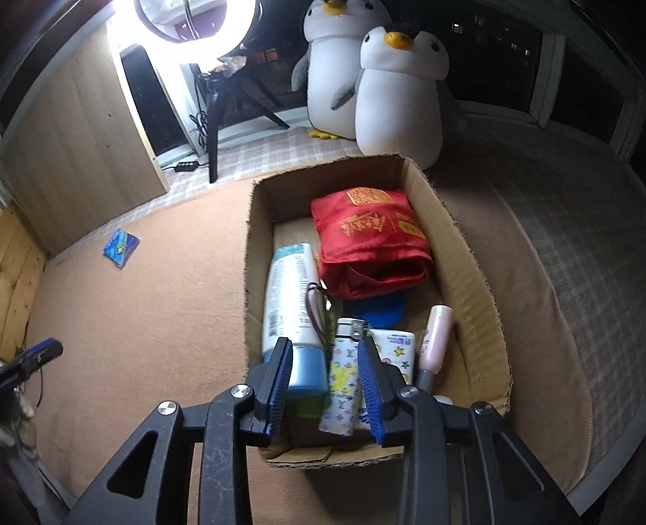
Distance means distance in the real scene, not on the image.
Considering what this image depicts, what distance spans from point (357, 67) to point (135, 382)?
19.73 inches

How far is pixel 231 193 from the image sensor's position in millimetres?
342

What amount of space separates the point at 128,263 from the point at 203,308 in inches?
7.90

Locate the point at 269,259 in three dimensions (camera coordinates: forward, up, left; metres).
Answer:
(0.241, 0.021, 0.054)

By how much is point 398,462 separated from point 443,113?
0.362m

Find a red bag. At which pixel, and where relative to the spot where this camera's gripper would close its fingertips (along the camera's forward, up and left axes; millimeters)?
(372, 238), offset (68, 70, -37)

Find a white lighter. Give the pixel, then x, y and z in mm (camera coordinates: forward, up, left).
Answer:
(343, 375), at (156, -63, -13)

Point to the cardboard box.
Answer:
(254, 258)

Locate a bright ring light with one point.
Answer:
[189,24]

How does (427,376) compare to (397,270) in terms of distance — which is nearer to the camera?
(427,376)

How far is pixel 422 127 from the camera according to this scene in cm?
23.2

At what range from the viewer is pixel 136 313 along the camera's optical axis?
26.1cm

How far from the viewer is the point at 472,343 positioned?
0.170 meters

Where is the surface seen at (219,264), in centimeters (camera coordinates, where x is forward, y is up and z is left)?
(27.7, 1.9, 12.4)

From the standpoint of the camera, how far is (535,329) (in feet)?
0.604

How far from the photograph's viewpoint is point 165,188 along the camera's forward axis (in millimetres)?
385

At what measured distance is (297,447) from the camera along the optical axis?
0.169 meters

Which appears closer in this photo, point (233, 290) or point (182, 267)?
point (233, 290)

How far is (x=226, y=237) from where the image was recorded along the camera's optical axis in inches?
11.72

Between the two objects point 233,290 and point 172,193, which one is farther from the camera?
point 172,193

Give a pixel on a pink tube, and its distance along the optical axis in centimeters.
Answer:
(434, 343), 17.3 centimeters

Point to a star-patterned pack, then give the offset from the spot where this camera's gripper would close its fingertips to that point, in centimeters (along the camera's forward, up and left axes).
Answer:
(393, 347), offset (3.9, -1.1, -4.8)

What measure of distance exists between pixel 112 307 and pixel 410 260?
0.404 m
